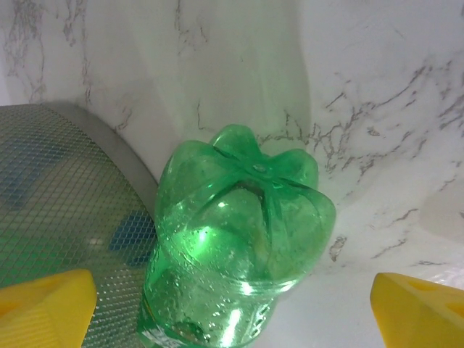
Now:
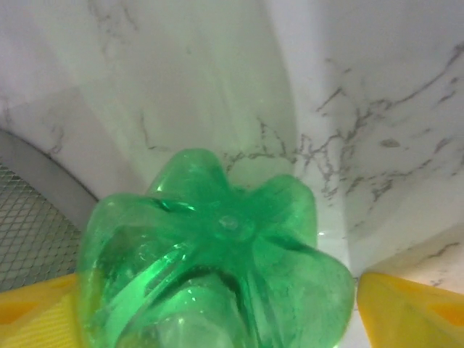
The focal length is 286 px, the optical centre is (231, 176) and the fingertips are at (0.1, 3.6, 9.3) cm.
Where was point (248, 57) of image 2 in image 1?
[282, 68]
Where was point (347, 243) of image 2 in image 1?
[340, 208]
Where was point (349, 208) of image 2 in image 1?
[343, 180]
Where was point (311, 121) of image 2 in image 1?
[321, 114]
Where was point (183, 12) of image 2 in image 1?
[242, 33]
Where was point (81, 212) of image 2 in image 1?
[135, 175]
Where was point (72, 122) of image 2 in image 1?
[140, 105]
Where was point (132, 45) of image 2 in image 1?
[201, 52]
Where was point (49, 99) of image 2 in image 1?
[126, 86]
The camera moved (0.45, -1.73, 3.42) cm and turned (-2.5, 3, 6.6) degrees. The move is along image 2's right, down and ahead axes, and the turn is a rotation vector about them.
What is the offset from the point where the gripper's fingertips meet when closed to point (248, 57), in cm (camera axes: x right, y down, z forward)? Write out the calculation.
Match in image 1: (282, 68)
Lens distortion: small
Without the rotation = (282, 68) rotated by (2.5, -3, -6.6) degrees = (254, 50)
Shift in y = 50 - 57 = -7 px, too small to triangulate
Depth: about 7.5 cm
Right of the camera = (x - centre x) * depth / focal length = (248 - 231) * 7.5 / 286 = 0.4 cm
Down from the camera = (y - centre y) * depth / focal length = (57 - 176) * 7.5 / 286 = -3.1 cm
From the fingertips = (right, down, depth) - fingertips = (0.4, -3.1, 7.5) - (0.1, 3.6, 9.3) = (0.3, -6.7, -1.8) cm
Between the fingers? no
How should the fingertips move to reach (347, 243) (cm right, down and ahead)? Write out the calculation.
Match in image 1: (340, 208)
Lens distortion: small
Without the rotation = (340, 208) rotated by (2.5, -3, -6.6) degrees = (325, 183)
Shift in y = 183 - 243 = -60 px
Pixels from centre = 183 - 176 = 7 px
Depth = (focal length * move down - pixels from centre * move ahead) / shift = (286 * (-1.73) - 7 * 3.42) / (-60) = (-494.78 - 23.94) / (-60) = -518.72 / (-60) = 8.6 cm
Right of the camera = (x - centre x) * depth / focal length = (347 - 231) * 8.6 / 286 = 3.5 cm
Down from the camera = (y - centre y) * depth / focal length = (243 - 176) * 8.6 / 286 = 2.0 cm
From the fingertips = (right, down, depth) - fingertips = (3.5, 2.0, 8.6) - (0.1, 3.6, 9.3) = (3.4, -1.6, -0.7) cm
Between the fingers? maybe
